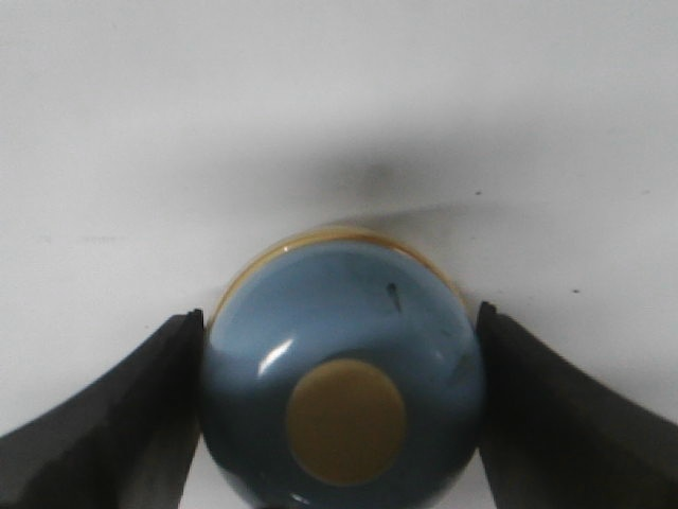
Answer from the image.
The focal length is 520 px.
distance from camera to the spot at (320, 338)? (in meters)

0.09

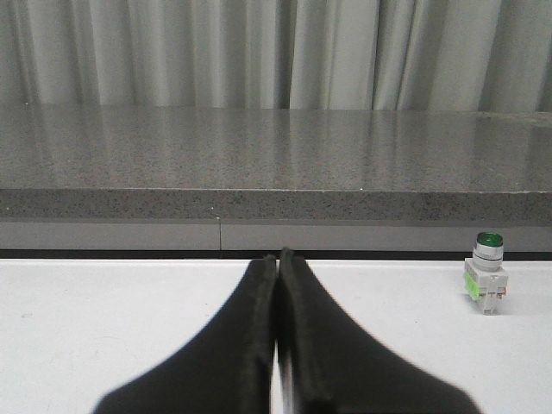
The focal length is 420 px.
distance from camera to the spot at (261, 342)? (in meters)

0.08

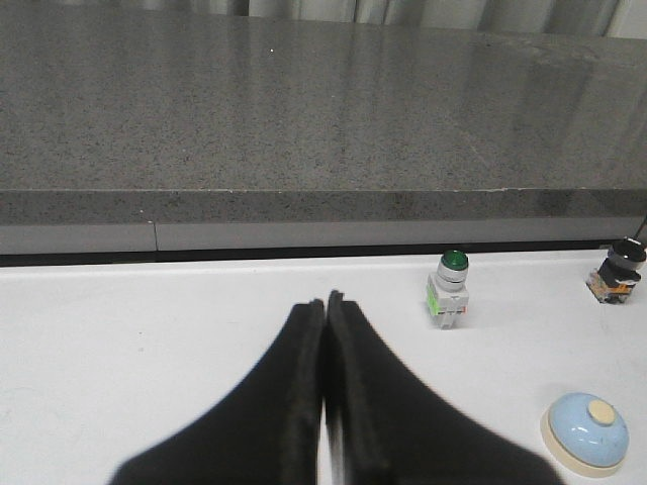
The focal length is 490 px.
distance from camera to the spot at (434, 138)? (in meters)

0.62

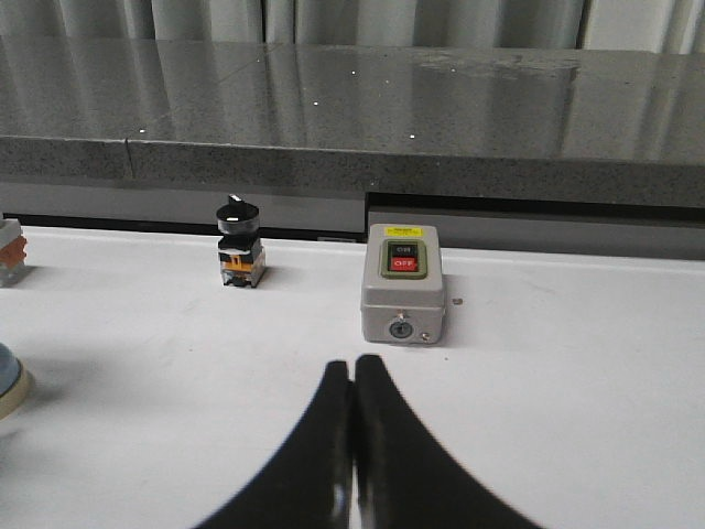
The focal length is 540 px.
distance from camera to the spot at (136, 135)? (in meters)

0.52

